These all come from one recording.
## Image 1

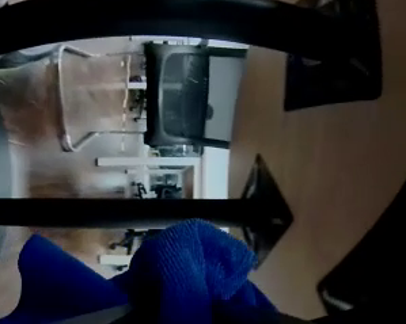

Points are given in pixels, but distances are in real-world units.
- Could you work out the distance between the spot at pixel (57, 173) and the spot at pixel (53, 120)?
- 227 mm
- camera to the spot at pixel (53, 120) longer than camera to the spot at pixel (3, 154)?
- Yes
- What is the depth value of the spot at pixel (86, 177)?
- 1086 mm
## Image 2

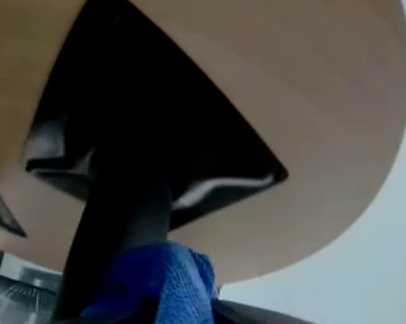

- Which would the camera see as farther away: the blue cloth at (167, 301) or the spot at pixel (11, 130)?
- The spot at pixel (11, 130)
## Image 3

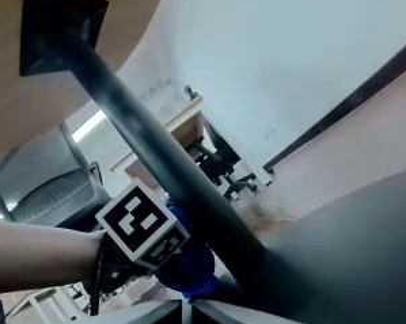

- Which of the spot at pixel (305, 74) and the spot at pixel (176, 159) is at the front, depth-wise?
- The spot at pixel (176, 159)
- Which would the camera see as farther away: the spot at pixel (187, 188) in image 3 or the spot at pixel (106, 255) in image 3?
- The spot at pixel (187, 188) in image 3
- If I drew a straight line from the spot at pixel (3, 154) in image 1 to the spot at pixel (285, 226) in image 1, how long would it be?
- 760 mm
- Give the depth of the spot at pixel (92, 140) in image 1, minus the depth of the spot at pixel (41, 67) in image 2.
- 1075 mm
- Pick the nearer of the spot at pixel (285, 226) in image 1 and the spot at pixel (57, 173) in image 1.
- The spot at pixel (285, 226) in image 1
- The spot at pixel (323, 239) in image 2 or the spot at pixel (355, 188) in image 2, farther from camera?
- The spot at pixel (323, 239) in image 2
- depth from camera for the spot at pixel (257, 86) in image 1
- 551 mm
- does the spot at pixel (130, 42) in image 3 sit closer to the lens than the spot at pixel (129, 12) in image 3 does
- No
